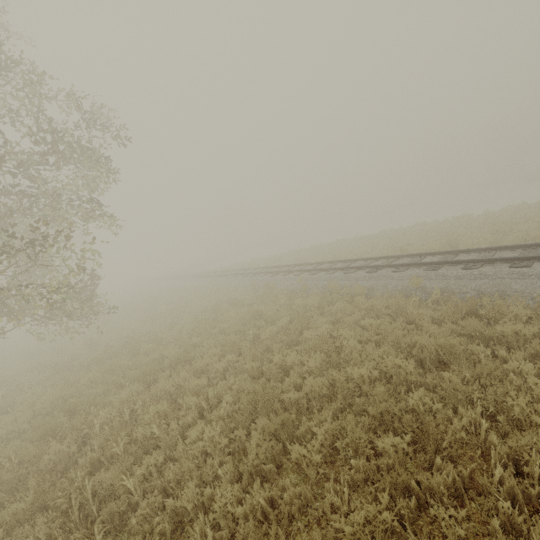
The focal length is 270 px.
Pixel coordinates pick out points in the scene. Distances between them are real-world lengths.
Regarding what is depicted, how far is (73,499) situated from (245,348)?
17.0 ft

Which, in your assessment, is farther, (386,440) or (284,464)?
(284,464)

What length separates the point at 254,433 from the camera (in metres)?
4.86

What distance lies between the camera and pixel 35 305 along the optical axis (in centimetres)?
741

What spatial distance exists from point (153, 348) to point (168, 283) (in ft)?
83.1

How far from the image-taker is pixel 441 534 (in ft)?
9.91

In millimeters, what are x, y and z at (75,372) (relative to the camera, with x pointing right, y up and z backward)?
(-7484, -3945, -10391)

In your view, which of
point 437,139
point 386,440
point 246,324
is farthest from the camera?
point 437,139

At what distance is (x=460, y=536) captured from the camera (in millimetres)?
2908

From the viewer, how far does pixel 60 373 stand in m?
11.6

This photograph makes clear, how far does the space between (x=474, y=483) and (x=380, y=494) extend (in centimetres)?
144

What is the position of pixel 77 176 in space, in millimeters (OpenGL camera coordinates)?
(-6560, 3173, -9188)

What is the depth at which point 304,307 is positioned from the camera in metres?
11.1

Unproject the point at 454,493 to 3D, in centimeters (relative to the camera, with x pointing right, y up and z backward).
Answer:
(230, -279, -337)

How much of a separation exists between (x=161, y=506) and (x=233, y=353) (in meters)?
4.08

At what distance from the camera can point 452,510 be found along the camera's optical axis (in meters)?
2.89

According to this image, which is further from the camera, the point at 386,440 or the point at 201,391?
the point at 201,391

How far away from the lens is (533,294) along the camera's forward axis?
662 centimetres

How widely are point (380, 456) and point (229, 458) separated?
2511 millimetres

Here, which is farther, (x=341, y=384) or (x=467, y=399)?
(x=341, y=384)

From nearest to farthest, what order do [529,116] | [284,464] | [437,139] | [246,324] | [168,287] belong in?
1. [284,464]
2. [246,324]
3. [168,287]
4. [529,116]
5. [437,139]
